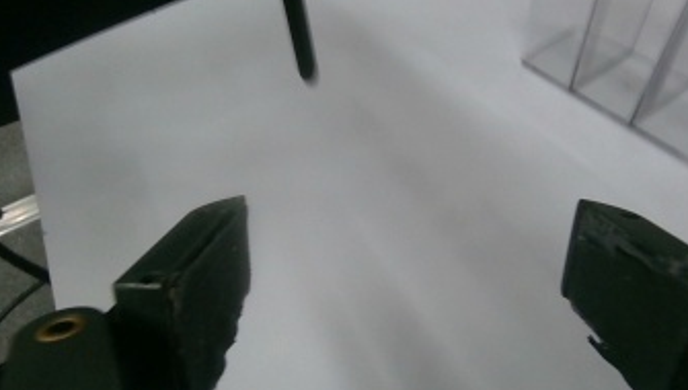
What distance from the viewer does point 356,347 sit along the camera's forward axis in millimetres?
196

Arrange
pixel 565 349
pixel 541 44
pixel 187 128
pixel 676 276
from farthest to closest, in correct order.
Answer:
pixel 187 128
pixel 541 44
pixel 565 349
pixel 676 276

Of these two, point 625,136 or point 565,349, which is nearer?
point 565,349

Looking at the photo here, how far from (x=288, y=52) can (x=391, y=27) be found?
80mm

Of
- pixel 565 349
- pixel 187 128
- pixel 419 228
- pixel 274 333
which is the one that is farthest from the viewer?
pixel 187 128

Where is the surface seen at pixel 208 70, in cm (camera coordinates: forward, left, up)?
(34.7, 10.3, 9.5)

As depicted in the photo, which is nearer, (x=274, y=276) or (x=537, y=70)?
(x=274, y=276)

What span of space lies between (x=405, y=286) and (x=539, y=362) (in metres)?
0.065

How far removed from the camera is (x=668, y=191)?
21.7cm

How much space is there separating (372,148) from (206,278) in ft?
0.660

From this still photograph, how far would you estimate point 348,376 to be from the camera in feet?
0.621

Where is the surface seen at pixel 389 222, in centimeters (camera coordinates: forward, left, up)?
(23.4, -2.4, -1.5)

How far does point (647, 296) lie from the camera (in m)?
0.071

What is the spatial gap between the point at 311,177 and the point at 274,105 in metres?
0.074

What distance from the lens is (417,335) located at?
19.5 cm

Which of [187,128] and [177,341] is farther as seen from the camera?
[187,128]

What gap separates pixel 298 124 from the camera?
0.292m

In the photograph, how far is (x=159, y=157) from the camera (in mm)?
296

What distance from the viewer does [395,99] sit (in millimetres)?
292

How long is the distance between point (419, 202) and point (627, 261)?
6.41 inches

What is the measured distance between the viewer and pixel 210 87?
1.092 feet

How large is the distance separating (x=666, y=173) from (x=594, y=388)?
12.4 cm

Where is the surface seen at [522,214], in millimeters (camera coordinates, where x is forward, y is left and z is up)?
(223, -91, -10)
